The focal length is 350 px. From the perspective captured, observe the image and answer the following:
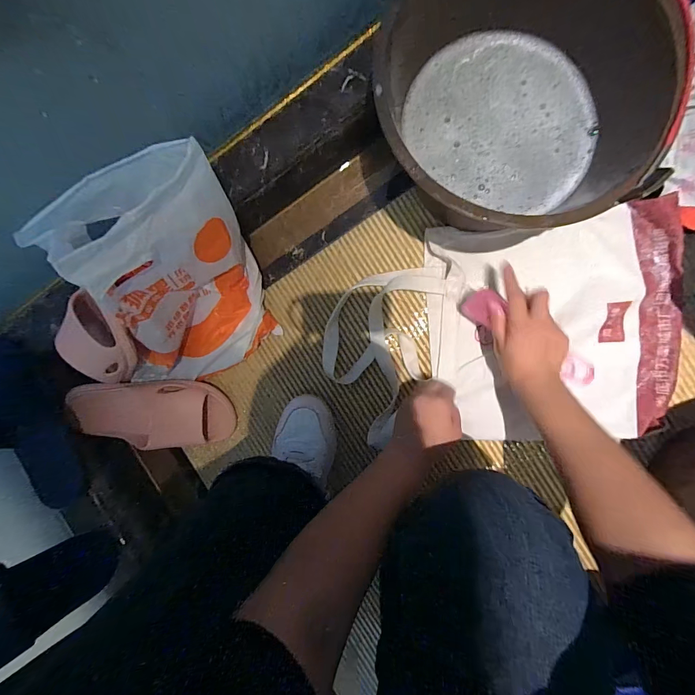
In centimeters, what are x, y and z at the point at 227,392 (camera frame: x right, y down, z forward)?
(-20.0, 7.5, 58.6)

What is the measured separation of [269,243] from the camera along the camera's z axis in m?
0.58

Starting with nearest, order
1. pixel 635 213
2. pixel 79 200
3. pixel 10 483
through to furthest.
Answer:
1. pixel 79 200
2. pixel 635 213
3. pixel 10 483

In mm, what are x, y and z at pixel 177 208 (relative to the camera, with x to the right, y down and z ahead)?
(-183, -149, 379)

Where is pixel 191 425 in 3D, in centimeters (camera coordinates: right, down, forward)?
(-25.0, 12.6, 56.5)

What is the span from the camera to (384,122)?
34.9cm

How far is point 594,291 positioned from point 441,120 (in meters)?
0.32

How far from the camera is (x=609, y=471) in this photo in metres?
0.33

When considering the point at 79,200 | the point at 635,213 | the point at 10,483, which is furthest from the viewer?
the point at 10,483

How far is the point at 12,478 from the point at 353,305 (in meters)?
0.59

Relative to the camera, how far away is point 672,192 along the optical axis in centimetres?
44.3

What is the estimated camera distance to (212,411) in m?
0.58

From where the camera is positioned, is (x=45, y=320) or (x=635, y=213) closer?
(x=635, y=213)

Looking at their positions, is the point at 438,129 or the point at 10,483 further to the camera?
the point at 10,483

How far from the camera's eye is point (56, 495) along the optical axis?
0.60m

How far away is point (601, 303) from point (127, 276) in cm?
60.8

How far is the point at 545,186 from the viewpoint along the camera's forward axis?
421mm

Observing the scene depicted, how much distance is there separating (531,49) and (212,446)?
70.4cm

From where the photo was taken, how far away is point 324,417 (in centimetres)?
53.2

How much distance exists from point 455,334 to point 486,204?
18.5 centimetres

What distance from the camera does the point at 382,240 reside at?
1.761 ft

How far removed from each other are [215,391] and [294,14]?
50.9 centimetres

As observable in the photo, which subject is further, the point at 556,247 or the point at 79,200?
the point at 556,247
